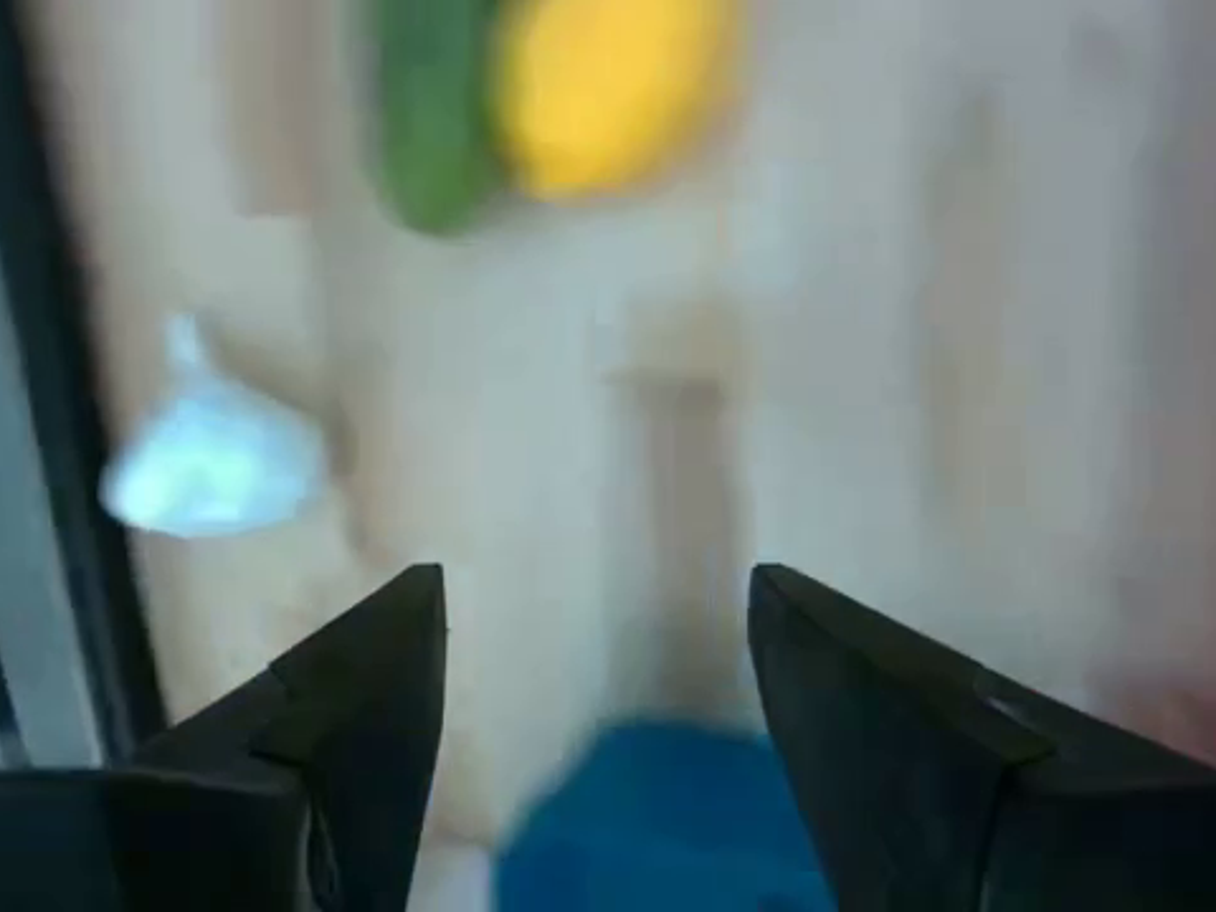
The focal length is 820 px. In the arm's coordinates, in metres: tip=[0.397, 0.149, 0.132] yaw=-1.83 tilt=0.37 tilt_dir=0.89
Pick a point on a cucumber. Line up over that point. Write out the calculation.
Cucumber: pixel (431, 115)
Spot straight below the gripper: (719, 443)
Error right in the image ≈ -0.066 m
Error up in the image ≈ 0.084 m
Image right, in the arm's axes = (cos(yaw), sin(yaw)) = (cos(-1.83), sin(-1.83)) = (-0.256, -0.967)
Image up, in the arm's axes = (-sin(yaw), cos(yaw)) = (0.967, -0.256)
Move = error right * image right + error up * image up = -0.066 * (-0.256, -0.967) + 0.084 * (0.967, -0.256) = (0.098, 0.042) m
Target = tip + move = (0.397, 0.149) + (0.098, 0.042) = (0.495, 0.191) m
Distance to move = sqrt(0.098^2 + 0.042^2) = 0.107 m
Lined up before the move (within 0.02 m)? 0.107 >= 0.02, so no
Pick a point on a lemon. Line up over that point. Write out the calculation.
Lemon: pixel (606, 92)
Spot straight below the gripper: (719, 443)
Error right in the image ≈ -0.023 m
Error up in the image ≈ 0.086 m
Image right, in the arm's axes = (cos(yaw), sin(yaw)) = (cos(-1.83), sin(-1.83)) = (-0.256, -0.967)
Image up, in the arm's axes = (-sin(yaw), cos(yaw)) = (0.967, -0.256)
Move = error right * image right + error up * image up = -0.023 * (-0.256, -0.967) + 0.086 * (0.967, -0.256) = (0.089, 0.000) m
Target = tip + move = (0.397, 0.149) + (0.089, 0.000) = (0.486, 0.149) m
Distance to move = sqrt(0.089^2 + 0.000^2) = 0.089 m
Lined up before the move (within 0.02 m)? 0.089 >= 0.02, so no
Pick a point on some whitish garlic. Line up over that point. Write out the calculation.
Whitish garlic: pixel (211, 462)
Spot straight below the gripper: (719, 443)
Error right in the image ≈ -0.138 m
Error up in the image ≈ -0.005 m
Image right, in the arm's axes = (cos(yaw), sin(yaw)) = (cos(-1.83), sin(-1.83)) = (-0.256, -0.967)
Image up, in the arm's axes = (-sin(yaw), cos(yaw)) = (0.967, -0.256)
Move = error right * image right + error up * image up = -0.138 * (-0.256, -0.967) + (-0.005) * (0.967, -0.256) = (0.030, 0.135) m
Target = tip + move = (0.397, 0.149) + (0.030, 0.135) = (0.427, 0.284) m
Distance to move = sqrt(0.030^2 + 0.135^2) = 0.138 m
Lined up before the move (within 0.02 m)? 0.138 >= 0.02, so no
